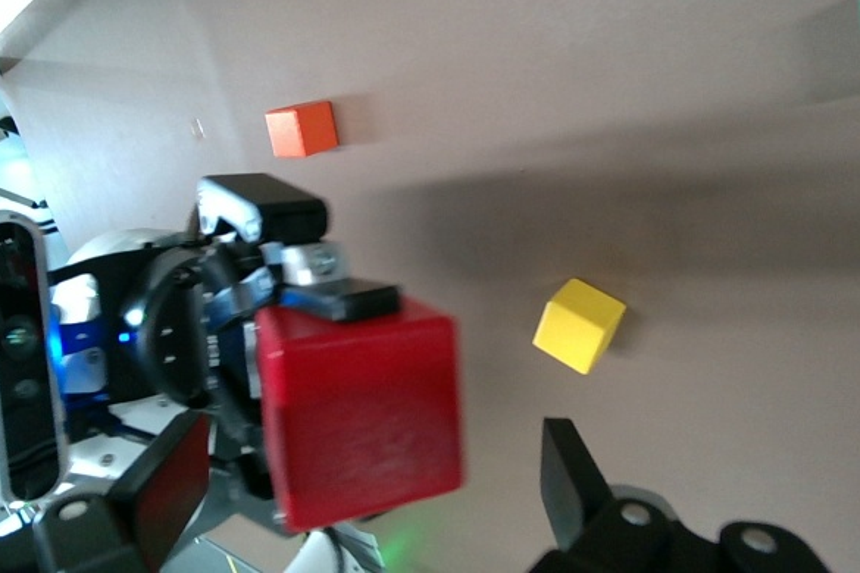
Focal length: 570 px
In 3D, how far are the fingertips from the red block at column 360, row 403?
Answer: Roughly 0.009 m.
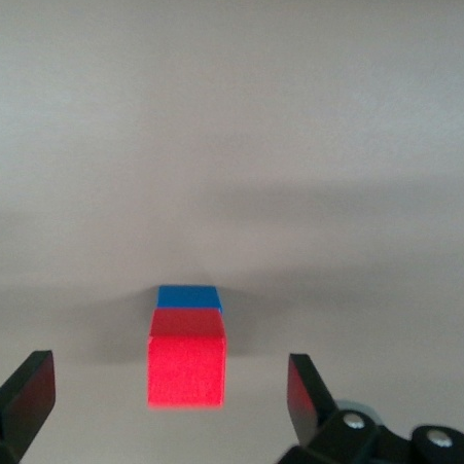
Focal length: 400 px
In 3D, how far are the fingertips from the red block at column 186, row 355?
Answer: Roughly 0.107 m.
